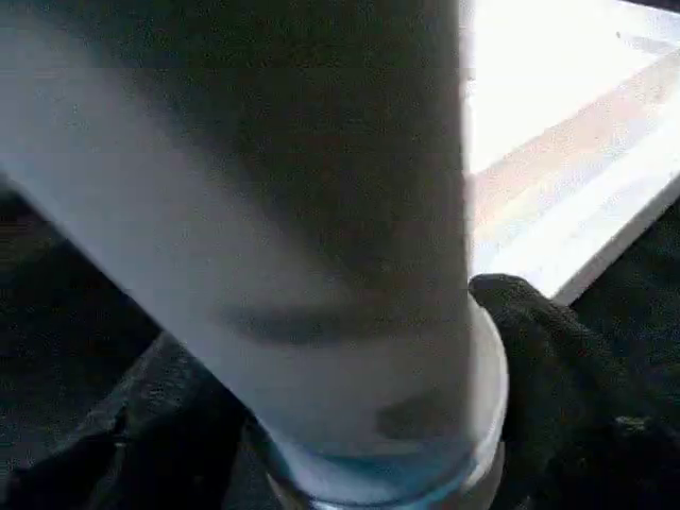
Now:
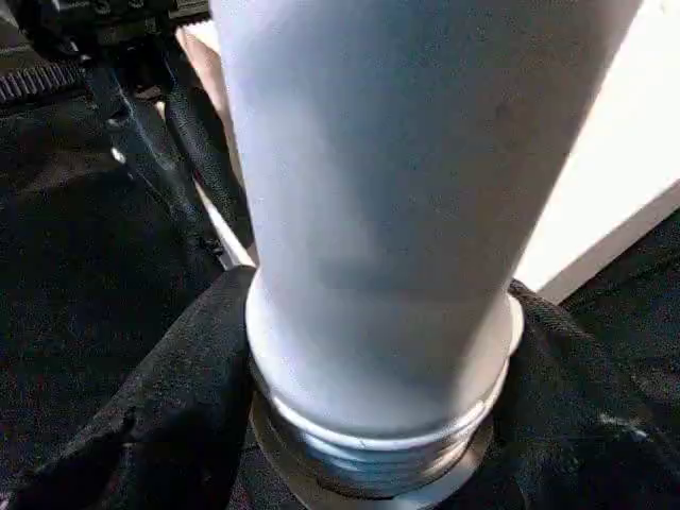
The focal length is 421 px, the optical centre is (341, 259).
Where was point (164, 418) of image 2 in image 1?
on the gripper
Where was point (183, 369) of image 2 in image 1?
on the gripper
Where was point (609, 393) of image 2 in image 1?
on the gripper
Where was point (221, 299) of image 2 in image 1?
on the gripper
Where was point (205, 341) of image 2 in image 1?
on the gripper
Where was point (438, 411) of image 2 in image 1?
moved
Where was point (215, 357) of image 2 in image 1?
on the gripper
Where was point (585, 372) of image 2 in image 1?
on the gripper
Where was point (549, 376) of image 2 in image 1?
on the gripper
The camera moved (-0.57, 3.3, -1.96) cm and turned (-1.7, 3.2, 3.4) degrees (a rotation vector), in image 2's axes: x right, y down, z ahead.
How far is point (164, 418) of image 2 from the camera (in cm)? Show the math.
Same point in image 1: it moves with the camera, so can't triangulate
Depth ≈ 5.8 cm
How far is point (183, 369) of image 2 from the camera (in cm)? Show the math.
Same point in image 1: it moves with the camera, so can't triangulate
Depth ≈ 6.5 cm
